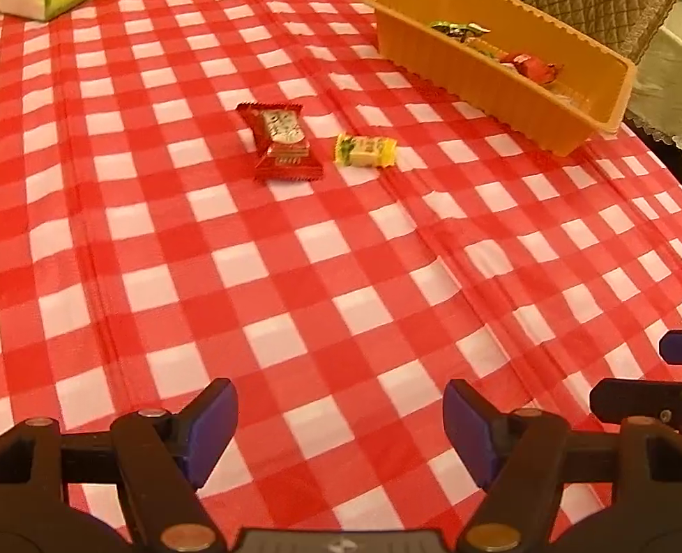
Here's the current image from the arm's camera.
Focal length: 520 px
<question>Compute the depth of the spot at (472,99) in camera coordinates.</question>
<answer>47.3cm</answer>
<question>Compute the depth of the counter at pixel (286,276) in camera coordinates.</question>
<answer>31.2cm</answer>
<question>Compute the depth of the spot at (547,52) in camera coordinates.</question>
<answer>54.8cm</answer>
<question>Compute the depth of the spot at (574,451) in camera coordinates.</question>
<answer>8.6cm</answer>
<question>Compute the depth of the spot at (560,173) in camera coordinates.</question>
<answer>44.0cm</answer>
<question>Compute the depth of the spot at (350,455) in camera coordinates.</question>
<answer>25.2cm</answer>
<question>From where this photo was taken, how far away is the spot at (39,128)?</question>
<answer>34.8cm</answer>
